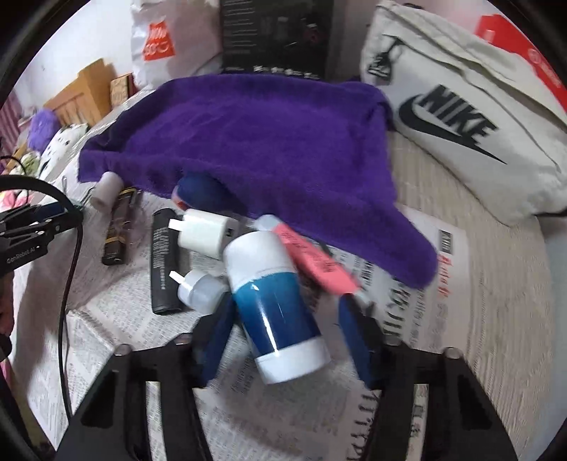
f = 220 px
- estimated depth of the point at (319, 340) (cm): 9.1
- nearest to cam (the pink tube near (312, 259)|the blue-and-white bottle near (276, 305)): blue-and-white bottle
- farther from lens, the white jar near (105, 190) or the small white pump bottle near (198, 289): white jar
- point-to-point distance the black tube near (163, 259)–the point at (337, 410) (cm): 14.2
